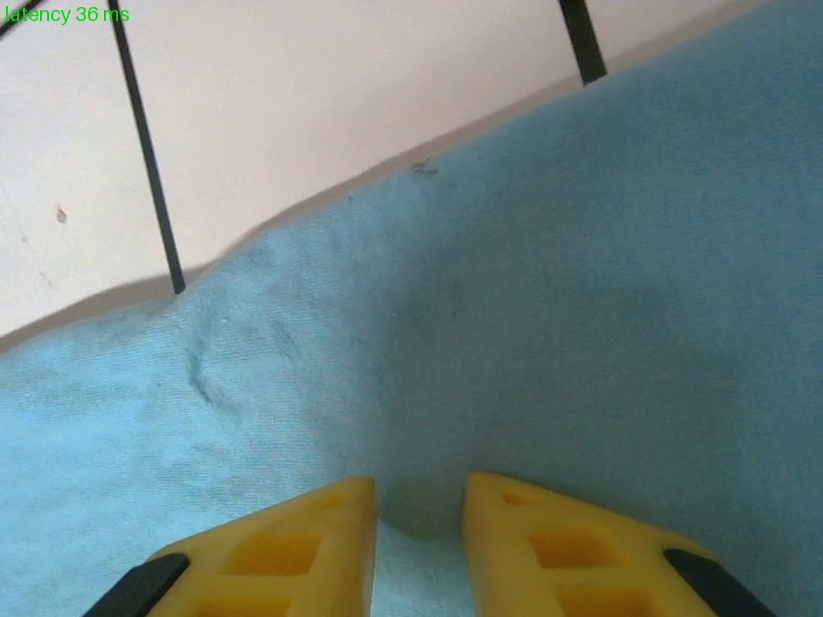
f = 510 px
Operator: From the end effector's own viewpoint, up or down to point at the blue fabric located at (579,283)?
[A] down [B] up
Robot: B
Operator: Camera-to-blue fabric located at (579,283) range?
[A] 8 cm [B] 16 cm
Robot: A
